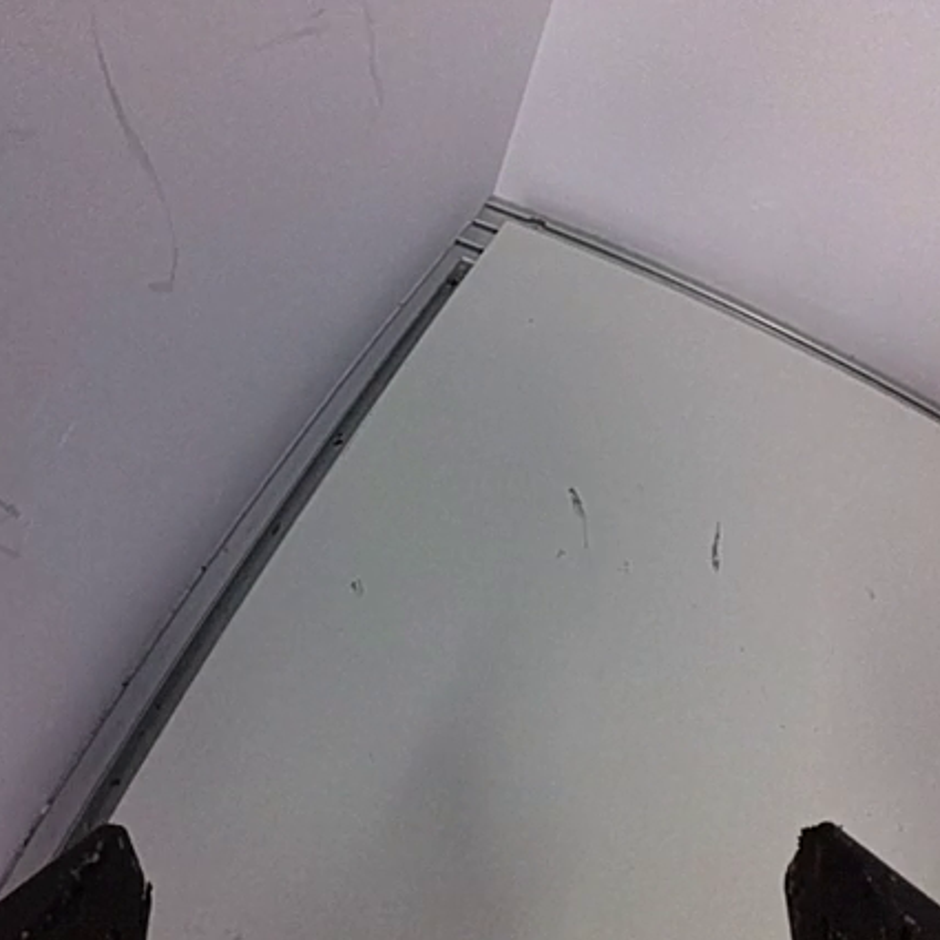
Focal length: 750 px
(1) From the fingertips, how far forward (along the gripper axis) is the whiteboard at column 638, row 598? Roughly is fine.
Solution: Approximately 0.18 m
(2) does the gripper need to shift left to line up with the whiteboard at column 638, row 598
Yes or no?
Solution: No
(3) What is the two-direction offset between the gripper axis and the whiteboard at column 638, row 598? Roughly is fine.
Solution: 0.06 m to the right / 0.07 m down
